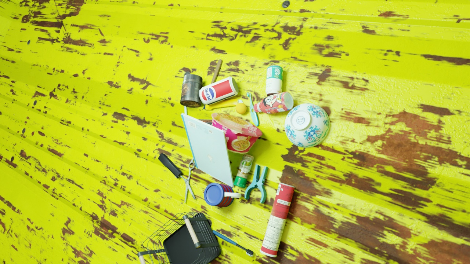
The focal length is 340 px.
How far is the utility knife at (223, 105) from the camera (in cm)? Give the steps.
Edges: (204, 107), (238, 101)
Actual span across the view ≈ 12.5 cm
Span in the image = sqrt((238 - 204)^2 + (107 - 101)^2) = 35 px
Depth = focal length * actual span / span in the image = 340 * 12.5 / 35 = 121.4 cm
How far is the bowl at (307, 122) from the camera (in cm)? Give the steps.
Edges: (284, 125), (329, 125)
Actual span across the view ≈ 14.1 cm
Span in the image = 329 - 284 = 45 px
Depth = focal length * actual span / span in the image = 340 * 14.1 / 45 = 106.5 cm
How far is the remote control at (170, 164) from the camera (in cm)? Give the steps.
Edges: (159, 154), (180, 176)
Actual span across the view ≈ 11.5 cm
Span in the image = sqrt((180 - 159)^2 + (176 - 154)^2) = 30 px
Depth = focal length * actual span / span in the image = 340 * 11.5 / 30 = 130.3 cm
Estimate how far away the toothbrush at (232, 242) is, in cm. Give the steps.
Edges: (212, 230), (253, 254)
Actual span across the view ≈ 15.5 cm
Span in the image = sqrt((253 - 212)^2 + (254 - 230)^2) = 48 px
Depth = focal length * actual span / span in the image = 340 * 15.5 / 48 = 109.8 cm
